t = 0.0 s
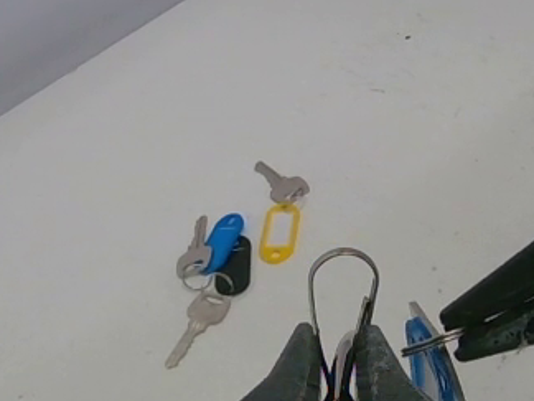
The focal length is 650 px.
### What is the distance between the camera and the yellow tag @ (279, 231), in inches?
16.3 inches

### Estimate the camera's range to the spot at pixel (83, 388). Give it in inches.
14.4 inches

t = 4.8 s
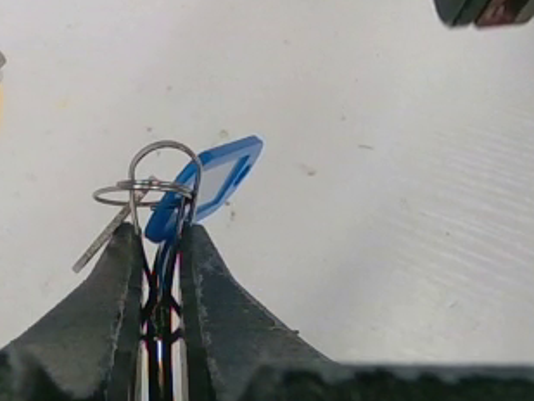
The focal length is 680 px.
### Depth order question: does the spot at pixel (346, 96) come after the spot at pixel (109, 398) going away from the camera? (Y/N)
Y

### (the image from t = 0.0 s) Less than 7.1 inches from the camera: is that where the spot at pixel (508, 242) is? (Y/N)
N

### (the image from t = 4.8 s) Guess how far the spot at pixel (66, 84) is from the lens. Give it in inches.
14.7 inches

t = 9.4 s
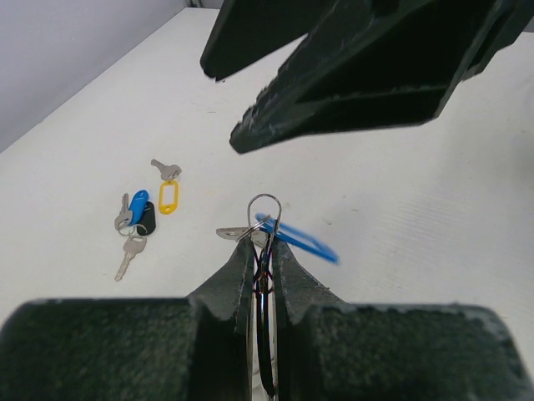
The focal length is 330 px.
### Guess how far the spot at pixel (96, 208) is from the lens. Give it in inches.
15.6 inches

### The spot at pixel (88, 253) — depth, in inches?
14.1 inches

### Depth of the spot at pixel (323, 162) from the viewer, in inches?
14.8 inches

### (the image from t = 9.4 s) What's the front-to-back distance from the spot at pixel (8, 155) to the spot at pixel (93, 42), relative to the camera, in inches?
4.1 inches

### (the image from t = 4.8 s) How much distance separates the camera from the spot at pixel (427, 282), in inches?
11.7 inches

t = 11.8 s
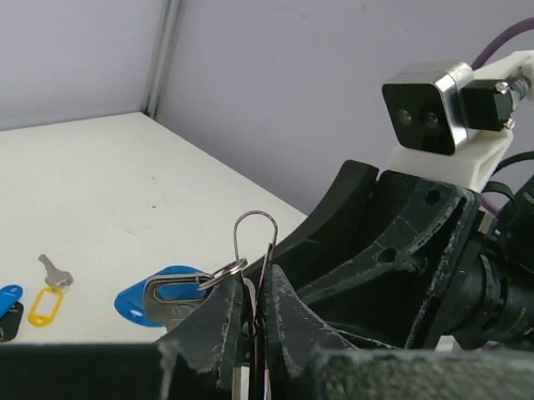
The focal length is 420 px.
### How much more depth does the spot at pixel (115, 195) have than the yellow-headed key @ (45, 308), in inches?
7.8 inches

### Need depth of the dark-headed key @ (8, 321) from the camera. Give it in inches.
14.3 inches

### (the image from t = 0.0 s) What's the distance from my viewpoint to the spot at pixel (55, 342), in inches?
15.7 inches

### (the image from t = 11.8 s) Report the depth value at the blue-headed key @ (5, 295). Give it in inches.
15.1 inches

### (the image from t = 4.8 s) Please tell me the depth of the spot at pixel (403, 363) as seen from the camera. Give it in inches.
11.0 inches

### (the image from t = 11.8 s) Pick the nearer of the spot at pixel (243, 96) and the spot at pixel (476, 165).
the spot at pixel (476, 165)

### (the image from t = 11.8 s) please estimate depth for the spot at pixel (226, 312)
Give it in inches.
3.8 inches

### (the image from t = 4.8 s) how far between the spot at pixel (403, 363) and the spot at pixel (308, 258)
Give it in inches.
2.3 inches

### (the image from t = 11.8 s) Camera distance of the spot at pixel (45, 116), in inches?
28.0 inches

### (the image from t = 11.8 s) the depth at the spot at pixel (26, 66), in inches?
25.2 inches

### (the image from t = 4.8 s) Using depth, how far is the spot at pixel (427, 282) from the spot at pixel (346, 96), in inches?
4.2 inches

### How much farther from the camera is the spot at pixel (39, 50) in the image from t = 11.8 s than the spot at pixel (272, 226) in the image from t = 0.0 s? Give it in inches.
8.9 inches

